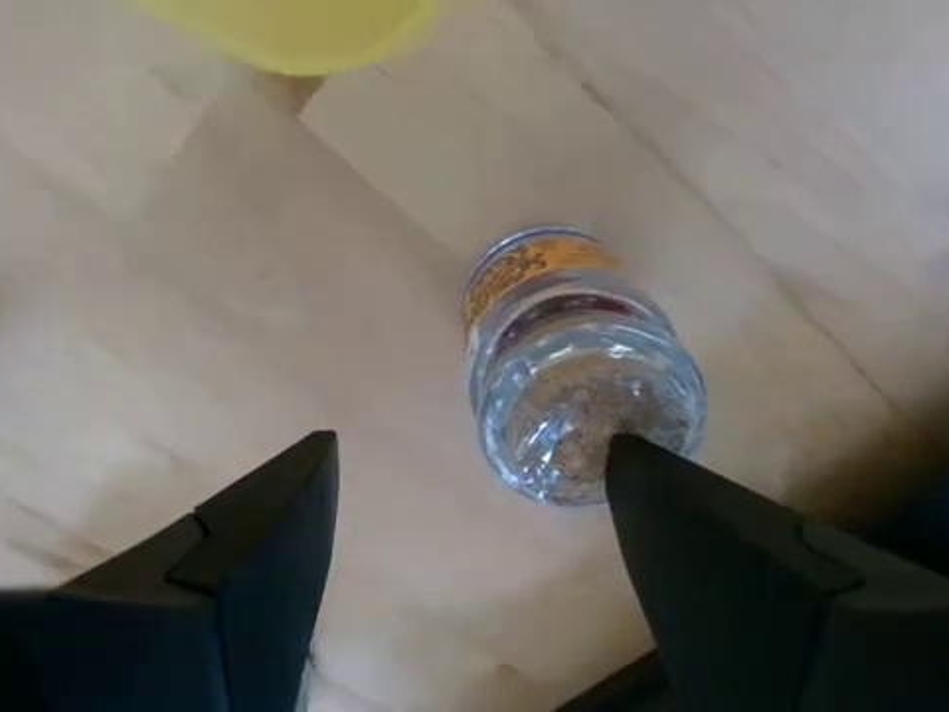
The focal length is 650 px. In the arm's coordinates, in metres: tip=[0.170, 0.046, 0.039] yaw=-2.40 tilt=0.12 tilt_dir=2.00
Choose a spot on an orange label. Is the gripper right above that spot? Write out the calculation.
Orange label: pixel (544, 256)
Where the gripper would land: (482, 451)
Offset right in the picture ≈ 0.013 m
Offset up in the picture ≈ 0.023 m
Picture right, in the arm's axes = (cos(yaw), sin(yaw)) = (cos(-2.40), sin(-2.40)) = (-0.737, -0.675)
Picture up, in the arm's axes = (-sin(yaw), cos(yaw)) = (0.675, -0.737)
Move = offset right · picture right + offset up · picture up = 0.013 · (-0.737, -0.675) + 0.023 · (0.675, -0.737) = (0.006, -0.026) m
Target = tip + move = (0.170, 0.046) + (0.006, -0.026) = (0.176, 0.020) m
Length of the move = √(0.006² + (-0.026)²) = 0.027 m
Lined up (within 0.02 m)? 0.027 ≥ 0.02, so no
